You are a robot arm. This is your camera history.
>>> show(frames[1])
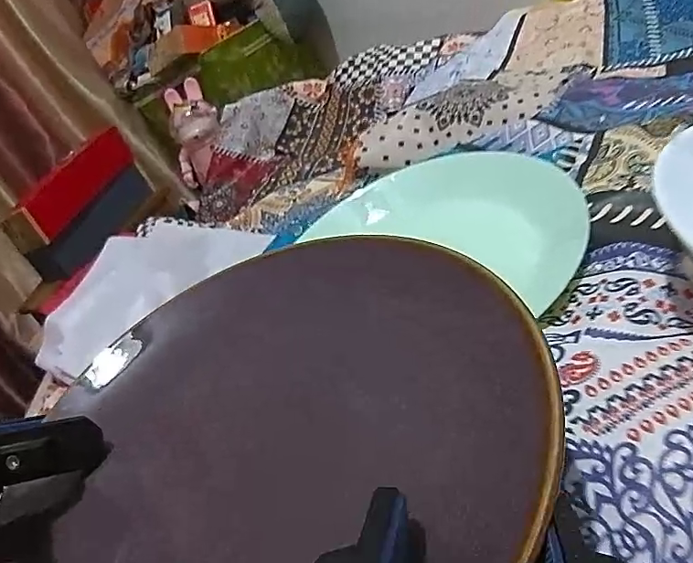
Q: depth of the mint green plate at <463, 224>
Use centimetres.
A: 30.8 cm.
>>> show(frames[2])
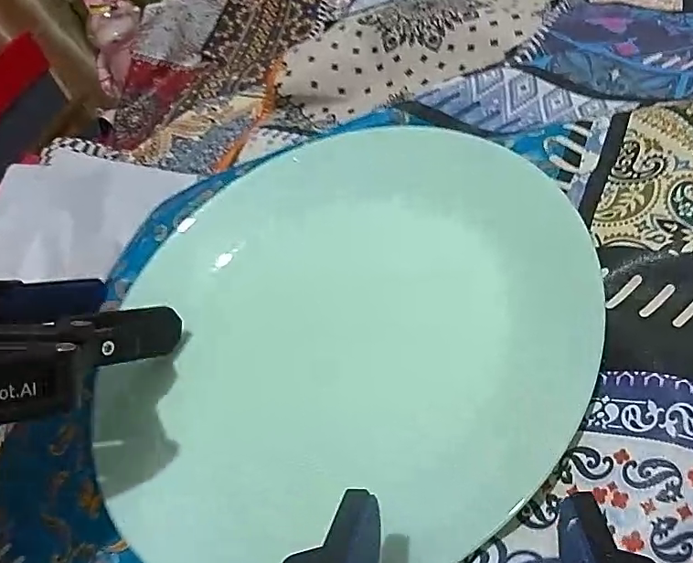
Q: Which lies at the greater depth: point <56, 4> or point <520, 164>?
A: Point <56, 4>.
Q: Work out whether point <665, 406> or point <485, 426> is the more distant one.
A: Point <485, 426>.
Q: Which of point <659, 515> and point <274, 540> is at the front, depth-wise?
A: Point <659, 515>.
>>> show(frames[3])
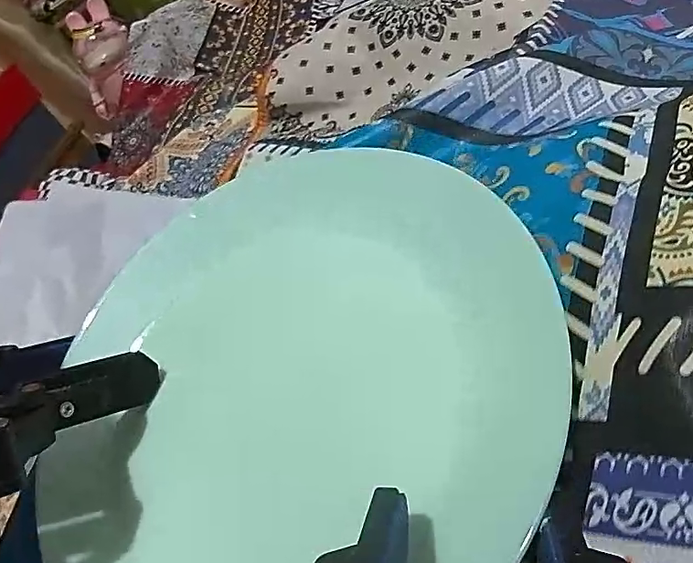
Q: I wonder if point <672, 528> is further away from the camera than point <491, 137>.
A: No.
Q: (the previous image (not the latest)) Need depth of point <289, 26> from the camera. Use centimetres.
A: 79.6 cm.
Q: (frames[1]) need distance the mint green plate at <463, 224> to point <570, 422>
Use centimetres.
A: 16.0 cm.
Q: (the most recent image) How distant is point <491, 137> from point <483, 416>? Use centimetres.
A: 11.0 cm.
